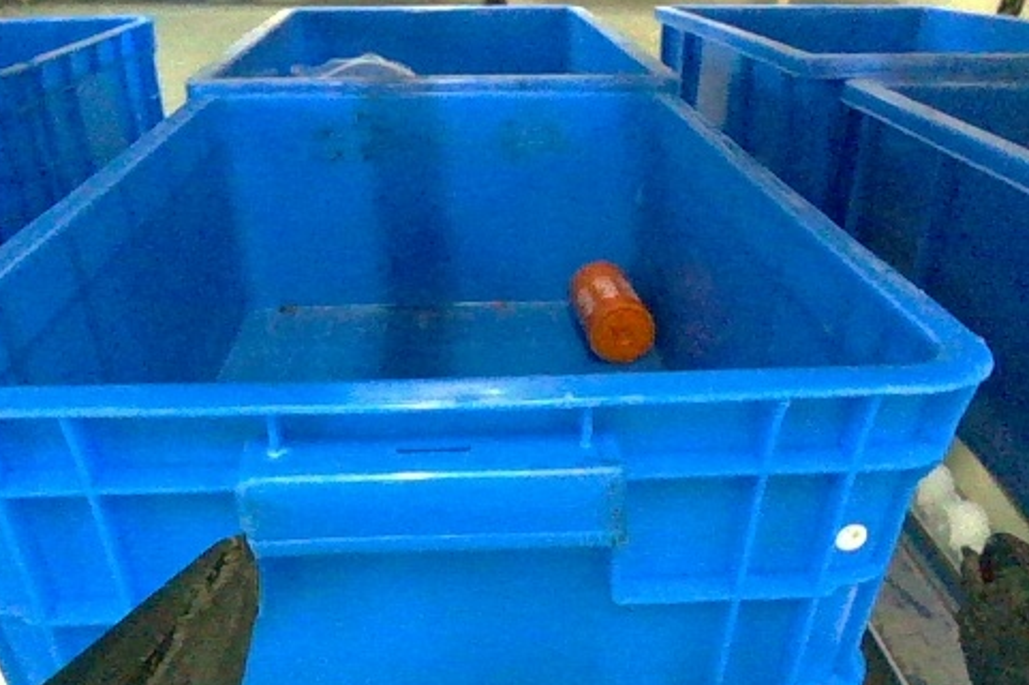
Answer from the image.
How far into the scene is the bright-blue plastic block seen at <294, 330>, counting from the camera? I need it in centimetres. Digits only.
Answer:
62.2
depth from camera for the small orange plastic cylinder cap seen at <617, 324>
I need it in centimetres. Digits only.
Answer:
55.4
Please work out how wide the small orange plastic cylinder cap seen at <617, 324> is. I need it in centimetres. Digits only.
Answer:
4.0
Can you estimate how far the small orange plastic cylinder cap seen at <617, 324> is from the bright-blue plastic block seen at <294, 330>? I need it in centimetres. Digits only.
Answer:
23.5
